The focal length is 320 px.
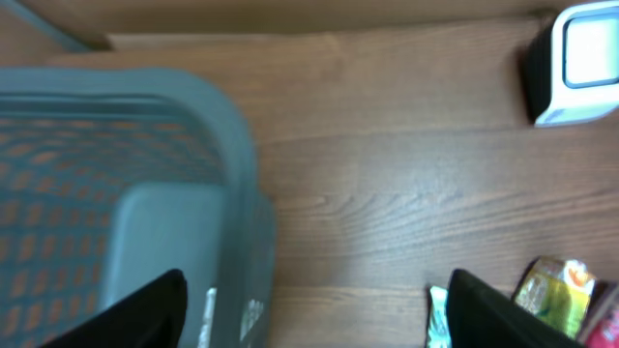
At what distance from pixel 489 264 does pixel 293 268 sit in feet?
0.847

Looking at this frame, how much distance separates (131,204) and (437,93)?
0.463m

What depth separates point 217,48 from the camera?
506 mm

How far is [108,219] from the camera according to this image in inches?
16.55

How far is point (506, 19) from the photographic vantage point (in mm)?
458

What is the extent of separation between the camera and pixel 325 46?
1.590ft

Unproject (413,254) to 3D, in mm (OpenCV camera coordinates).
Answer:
(136, 106, 418)

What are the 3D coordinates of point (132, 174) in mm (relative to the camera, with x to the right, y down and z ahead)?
(-225, -1, 392)

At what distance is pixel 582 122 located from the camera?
0.421m

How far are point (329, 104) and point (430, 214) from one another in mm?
212

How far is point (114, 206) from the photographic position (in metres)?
0.425

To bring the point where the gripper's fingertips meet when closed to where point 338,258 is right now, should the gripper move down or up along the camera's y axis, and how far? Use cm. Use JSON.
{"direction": "down", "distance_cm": 8.0}

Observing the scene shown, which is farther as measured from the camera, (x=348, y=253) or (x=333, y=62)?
(x=333, y=62)

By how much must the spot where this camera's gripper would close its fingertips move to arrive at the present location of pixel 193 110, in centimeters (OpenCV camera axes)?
(-6.6, -7.1, 8.5)

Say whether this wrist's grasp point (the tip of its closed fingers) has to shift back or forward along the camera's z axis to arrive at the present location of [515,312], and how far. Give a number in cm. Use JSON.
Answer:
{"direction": "back", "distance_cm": 2.5}

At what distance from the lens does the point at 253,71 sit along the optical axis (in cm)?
49.2

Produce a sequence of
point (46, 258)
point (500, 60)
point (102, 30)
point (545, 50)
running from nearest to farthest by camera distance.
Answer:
point (46, 258) < point (545, 50) < point (500, 60) < point (102, 30)

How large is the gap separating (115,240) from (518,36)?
641 mm

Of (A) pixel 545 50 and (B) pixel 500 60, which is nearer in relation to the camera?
(A) pixel 545 50

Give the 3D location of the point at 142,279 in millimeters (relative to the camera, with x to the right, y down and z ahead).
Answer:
(-226, 141, 418)

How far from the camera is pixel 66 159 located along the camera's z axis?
317 millimetres

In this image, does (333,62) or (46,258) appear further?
(333,62)

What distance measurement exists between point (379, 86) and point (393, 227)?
0.206m

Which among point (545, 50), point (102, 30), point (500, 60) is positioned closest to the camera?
point (545, 50)

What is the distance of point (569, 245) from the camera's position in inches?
15.66

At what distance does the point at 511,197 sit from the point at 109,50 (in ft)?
2.226

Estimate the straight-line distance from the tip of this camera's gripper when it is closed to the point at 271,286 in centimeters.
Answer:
36.0
